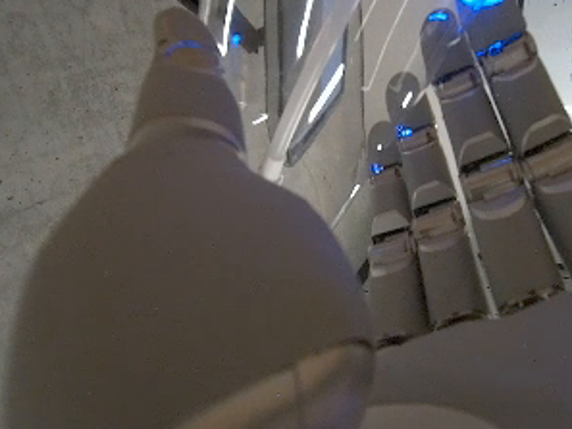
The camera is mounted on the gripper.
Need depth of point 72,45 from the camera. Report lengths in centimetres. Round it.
I'd say 103 cm.
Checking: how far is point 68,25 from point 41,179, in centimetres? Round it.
About 30 cm, straight-line.
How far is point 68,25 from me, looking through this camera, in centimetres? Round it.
Somewhere near 102 cm.
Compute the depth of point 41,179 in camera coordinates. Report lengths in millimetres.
Its depth is about 1008 mm.
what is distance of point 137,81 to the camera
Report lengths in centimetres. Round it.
117 cm, roughly.
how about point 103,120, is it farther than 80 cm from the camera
yes
